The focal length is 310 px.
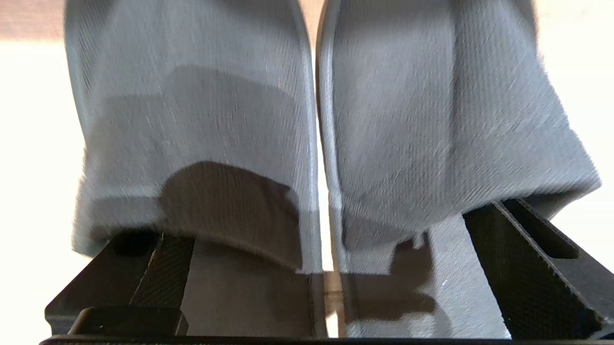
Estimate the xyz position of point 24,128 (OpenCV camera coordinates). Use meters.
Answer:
(-0.122, -0.018, 0.132)

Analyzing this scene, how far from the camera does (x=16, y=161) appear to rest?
13.2 centimetres

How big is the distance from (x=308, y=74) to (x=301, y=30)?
0.057ft

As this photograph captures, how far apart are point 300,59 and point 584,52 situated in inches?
5.57

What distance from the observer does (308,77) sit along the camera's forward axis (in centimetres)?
12.3

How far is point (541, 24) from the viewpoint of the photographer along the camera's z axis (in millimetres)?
148

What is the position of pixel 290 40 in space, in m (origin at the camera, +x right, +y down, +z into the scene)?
(-0.007, -0.052, 0.122)

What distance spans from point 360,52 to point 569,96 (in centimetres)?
11.2

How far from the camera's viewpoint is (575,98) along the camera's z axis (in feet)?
0.491

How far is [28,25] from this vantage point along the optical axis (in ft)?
0.428

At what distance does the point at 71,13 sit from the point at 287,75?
0.267 feet

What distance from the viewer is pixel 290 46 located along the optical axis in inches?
4.80

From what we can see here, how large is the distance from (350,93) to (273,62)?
0.108 ft

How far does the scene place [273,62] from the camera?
12.2 cm

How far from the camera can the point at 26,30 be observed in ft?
0.428

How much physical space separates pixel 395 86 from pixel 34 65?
152 millimetres

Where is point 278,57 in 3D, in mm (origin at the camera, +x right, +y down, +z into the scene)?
(-12, -45, 122)

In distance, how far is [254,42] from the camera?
0.400ft
